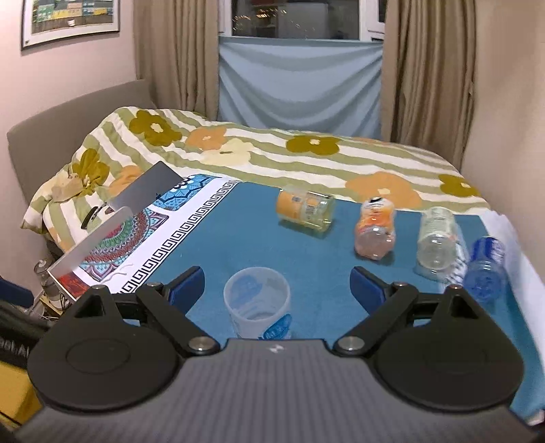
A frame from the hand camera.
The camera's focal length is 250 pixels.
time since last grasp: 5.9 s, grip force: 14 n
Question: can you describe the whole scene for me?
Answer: a black two-fingered gripper is reaching over a blue surface, with a pale rounded cup-like object between its fingers. several bottle-like containers sit further back, one of them lying on its side, and a patterned strip of cloth is on the left. behind that there's striped and spotted fabric, beige curtains and a window partly covered by a blue cloth.

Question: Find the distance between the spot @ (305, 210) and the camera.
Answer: Approx. 0.38 m.

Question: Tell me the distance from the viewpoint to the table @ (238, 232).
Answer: Approx. 0.41 m.

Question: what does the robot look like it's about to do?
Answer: pick up the pale cup-like object

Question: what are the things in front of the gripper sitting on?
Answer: a flat blue surface

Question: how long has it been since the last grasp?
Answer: 5.9 s

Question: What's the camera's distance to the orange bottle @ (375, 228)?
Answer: Approx. 0.32 m.

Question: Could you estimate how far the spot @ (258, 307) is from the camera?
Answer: Approx. 0.24 m.

